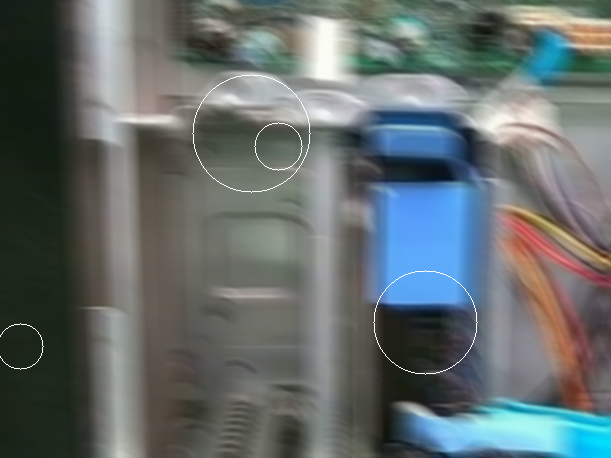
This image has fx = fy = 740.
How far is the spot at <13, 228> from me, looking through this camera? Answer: 139 millimetres
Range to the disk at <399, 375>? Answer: 164 millimetres
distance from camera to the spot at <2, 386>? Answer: 144 millimetres
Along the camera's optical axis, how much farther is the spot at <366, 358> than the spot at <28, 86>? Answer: 29 millimetres
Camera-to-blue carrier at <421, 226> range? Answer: 154 millimetres
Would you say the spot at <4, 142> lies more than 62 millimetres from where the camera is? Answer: yes
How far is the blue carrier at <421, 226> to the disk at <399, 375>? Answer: 35 millimetres
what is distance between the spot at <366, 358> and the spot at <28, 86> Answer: 87 millimetres
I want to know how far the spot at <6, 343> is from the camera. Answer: 143 millimetres
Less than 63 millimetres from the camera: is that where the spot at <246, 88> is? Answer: no
